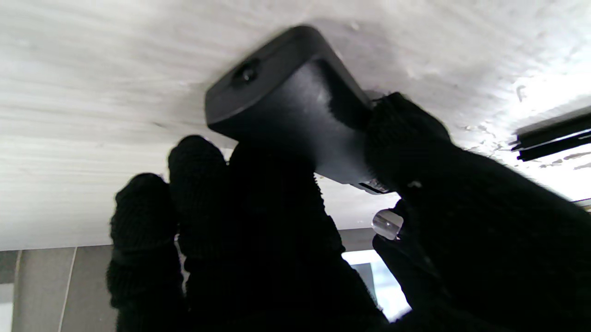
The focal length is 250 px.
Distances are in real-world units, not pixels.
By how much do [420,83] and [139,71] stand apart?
83mm

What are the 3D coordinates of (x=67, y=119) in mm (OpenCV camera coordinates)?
(-71, -15, 79)

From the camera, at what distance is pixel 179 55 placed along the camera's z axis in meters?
0.06

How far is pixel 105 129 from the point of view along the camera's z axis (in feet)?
0.28

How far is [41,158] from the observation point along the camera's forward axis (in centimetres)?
10.0

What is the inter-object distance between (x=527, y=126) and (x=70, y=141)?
20.3 cm

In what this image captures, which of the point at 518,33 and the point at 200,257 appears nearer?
the point at 518,33

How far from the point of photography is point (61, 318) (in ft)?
1.03

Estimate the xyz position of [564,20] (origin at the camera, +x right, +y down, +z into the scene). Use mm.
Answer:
(70, -38, 63)

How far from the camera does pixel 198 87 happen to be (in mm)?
73

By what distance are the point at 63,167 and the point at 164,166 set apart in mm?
41

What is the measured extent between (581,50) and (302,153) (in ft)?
0.31

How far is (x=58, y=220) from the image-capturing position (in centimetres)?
19.7

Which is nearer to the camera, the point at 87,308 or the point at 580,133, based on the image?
the point at 580,133

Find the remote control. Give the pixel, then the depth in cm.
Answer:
[286, 105], 6.9 cm

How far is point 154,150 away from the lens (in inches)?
4.14

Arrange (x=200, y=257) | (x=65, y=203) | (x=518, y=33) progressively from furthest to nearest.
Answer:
1. (x=65, y=203)
2. (x=200, y=257)
3. (x=518, y=33)

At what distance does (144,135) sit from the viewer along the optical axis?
93 mm
